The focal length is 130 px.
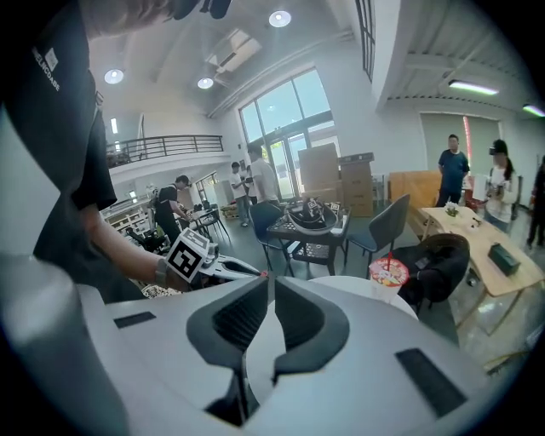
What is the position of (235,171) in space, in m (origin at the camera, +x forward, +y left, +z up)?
(3.253, 1.018, 1.153)

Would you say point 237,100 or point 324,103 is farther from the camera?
point 237,100

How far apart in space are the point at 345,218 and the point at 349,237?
0.26 metres

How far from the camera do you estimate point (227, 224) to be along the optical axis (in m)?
4.06

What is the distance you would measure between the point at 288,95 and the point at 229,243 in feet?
16.40

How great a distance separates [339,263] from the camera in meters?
1.37

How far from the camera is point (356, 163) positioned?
203.9 centimetres

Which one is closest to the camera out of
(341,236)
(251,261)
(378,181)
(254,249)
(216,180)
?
(341,236)

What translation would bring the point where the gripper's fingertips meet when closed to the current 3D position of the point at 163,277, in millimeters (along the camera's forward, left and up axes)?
(96, 223, -77)

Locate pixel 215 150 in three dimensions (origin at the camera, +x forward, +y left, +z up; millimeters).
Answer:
(5060, 2597, 2861)

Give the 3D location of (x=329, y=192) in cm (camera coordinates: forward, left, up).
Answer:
(228.6, -105.9, 41.3)

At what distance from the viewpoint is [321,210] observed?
947 millimetres

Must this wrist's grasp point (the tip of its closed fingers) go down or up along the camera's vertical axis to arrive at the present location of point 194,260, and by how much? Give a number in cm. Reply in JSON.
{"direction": "down", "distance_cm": 2.8}

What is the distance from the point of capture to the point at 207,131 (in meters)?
4.65

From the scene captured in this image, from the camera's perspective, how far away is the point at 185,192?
205.18 inches

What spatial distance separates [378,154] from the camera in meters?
2.58

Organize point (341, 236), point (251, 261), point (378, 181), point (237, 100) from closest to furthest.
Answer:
point (341, 236), point (251, 261), point (378, 181), point (237, 100)

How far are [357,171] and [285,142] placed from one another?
2.99m

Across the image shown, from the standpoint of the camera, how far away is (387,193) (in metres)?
2.66

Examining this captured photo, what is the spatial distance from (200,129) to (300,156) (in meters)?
4.74

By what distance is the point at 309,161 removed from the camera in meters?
2.51

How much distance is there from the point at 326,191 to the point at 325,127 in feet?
8.30

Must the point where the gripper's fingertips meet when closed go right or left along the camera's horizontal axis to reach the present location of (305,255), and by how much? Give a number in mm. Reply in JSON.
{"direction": "right", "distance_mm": 292}

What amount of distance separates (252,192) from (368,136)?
11.427ft

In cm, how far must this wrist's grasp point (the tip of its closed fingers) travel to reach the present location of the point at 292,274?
140.0

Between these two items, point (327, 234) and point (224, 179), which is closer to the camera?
point (327, 234)

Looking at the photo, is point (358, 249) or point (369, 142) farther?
point (369, 142)
